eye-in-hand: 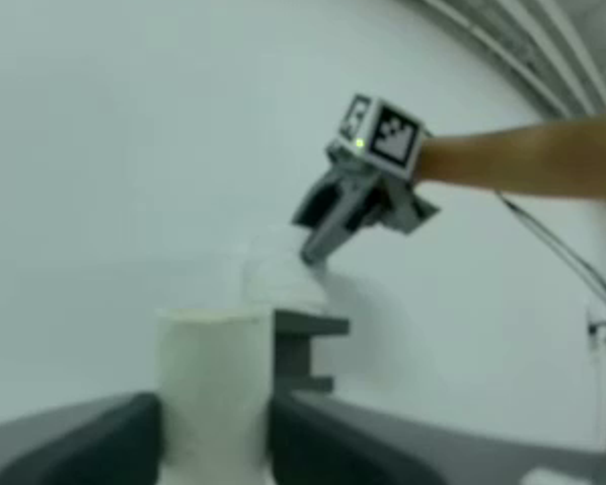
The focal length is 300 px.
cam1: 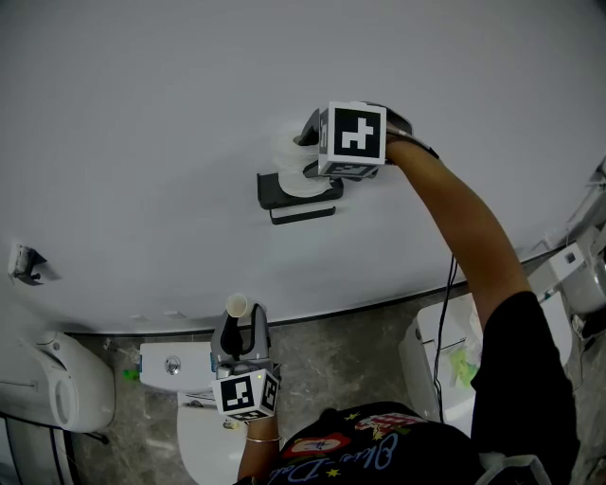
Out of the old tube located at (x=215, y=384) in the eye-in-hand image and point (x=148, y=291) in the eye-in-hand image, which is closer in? the old tube located at (x=215, y=384) in the eye-in-hand image
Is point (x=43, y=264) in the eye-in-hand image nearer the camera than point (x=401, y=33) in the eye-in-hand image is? yes
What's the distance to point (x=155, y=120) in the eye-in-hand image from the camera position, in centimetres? about 40.9cm
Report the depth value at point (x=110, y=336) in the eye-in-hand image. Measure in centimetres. about 29.7cm
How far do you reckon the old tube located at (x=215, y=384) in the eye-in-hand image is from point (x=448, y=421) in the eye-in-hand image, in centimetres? about 64.1cm
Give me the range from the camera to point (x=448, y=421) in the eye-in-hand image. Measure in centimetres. about 55.1cm
